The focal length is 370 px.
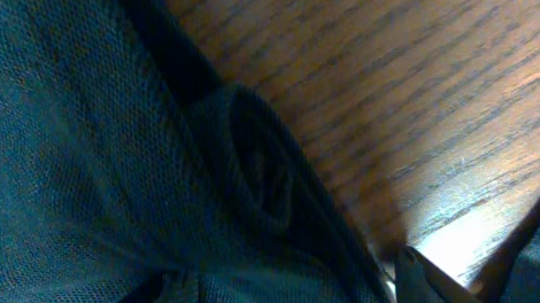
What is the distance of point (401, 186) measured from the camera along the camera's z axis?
88 mm

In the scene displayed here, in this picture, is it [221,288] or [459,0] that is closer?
[459,0]

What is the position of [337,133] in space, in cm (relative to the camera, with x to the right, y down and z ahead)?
(1.6, -0.4, 8.6)

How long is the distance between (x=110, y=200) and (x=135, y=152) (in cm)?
1.5

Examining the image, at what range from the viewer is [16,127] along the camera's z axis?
9.0 cm

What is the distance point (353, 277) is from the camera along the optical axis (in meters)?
0.091

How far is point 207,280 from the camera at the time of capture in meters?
0.093

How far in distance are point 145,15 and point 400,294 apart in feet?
0.290

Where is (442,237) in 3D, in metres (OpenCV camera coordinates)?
(0.044, 0.022, 0.091)

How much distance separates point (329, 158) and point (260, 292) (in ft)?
0.121

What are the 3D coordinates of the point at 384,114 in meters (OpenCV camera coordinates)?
(0.026, -0.008, 0.083)

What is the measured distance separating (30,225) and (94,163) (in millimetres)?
28

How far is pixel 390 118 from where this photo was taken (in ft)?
0.273

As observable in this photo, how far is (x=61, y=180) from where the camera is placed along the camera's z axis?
0.299ft

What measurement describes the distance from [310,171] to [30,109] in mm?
65

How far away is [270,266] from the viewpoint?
86mm

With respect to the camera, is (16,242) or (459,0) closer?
(459,0)

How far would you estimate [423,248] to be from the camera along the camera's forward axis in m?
0.093

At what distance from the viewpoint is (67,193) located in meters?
0.092

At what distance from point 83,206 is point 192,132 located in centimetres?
3.4
